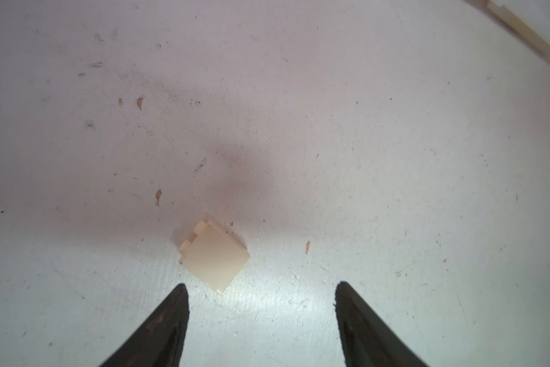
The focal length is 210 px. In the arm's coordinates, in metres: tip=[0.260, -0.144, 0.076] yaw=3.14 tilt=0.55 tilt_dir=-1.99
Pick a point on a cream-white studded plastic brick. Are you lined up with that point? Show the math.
Cream-white studded plastic brick: at (213, 257)
Going straight down, the gripper lands at: (239, 255)
Gap right in the picture: about -0.019 m
Gap up in the picture: about 0.001 m
Picture right, in the arm's axes = (cos(yaw), sin(yaw)) = (cos(3.14), sin(3.14)) = (-1.000, 0.002)
Picture up, in the arm's axes = (-sin(yaw), cos(yaw)) = (-0.002, -1.000)
Move = gap right * picture right + gap up * picture up = -0.019 * (-1.000, 0.002) + 0.001 * (-0.002, -1.000) = (0.019, -0.001) m
New position = tip + move = (0.260, -0.144) + (0.019, -0.001) = (0.279, -0.145) m
Distance to move = sqrt(0.019^2 + (-0.001)^2) = 0.019 m
Lined up (within 0.02 m)? 0.019 < 0.02, so yes
